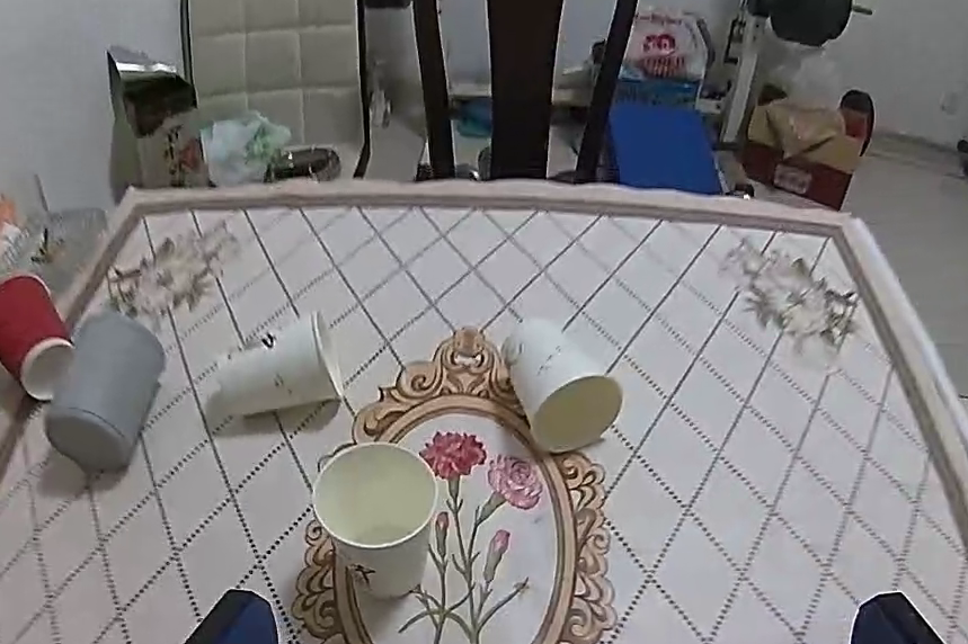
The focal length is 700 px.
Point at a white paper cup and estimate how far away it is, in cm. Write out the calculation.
Position in the image: (378, 521)
Edge pixels: (358, 569), (390, 443)
Span in the image = √((390 - 358)² + (569 - 443)²) = 130 px
Physical span ≈ 7.8 cm
Distance from the camera = focal length × physical span / span in the image = 700 × 7.8 / 130 = 42.0 cm
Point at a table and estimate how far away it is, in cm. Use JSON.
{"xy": [749, 536], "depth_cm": 49.6}
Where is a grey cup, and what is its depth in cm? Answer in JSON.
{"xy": [104, 392], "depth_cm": 44.2}
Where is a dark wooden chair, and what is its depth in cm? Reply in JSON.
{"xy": [530, 51], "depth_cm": 120.6}
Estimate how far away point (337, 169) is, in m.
1.31
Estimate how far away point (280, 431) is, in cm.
51.9
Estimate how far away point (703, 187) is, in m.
1.77
